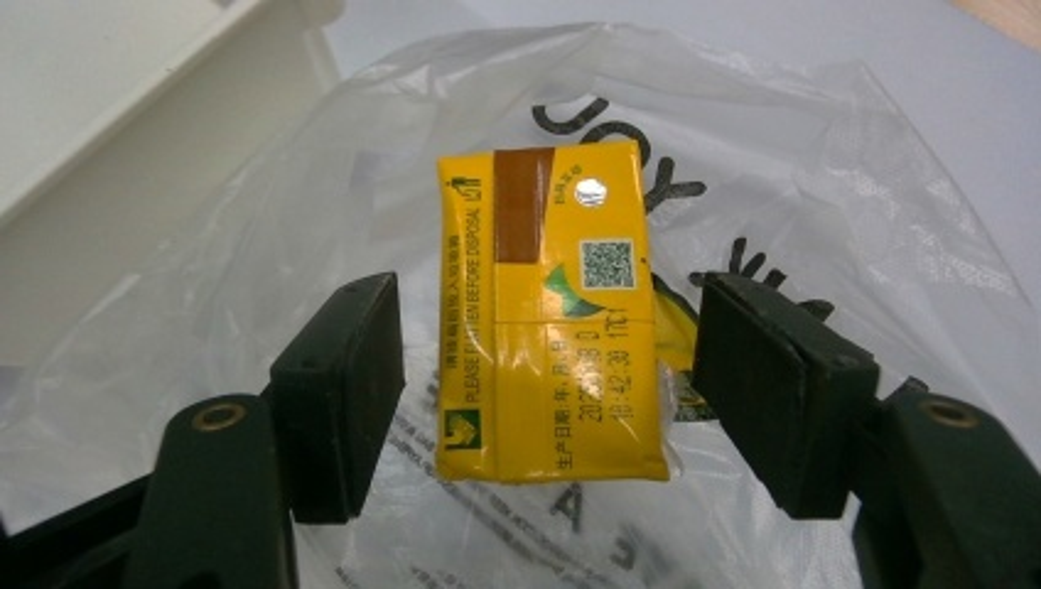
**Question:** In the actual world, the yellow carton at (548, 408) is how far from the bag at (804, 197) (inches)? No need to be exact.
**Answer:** about 5 inches

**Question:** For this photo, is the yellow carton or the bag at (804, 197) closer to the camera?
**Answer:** the yellow carton

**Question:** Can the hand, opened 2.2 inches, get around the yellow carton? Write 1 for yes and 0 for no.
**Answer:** 1

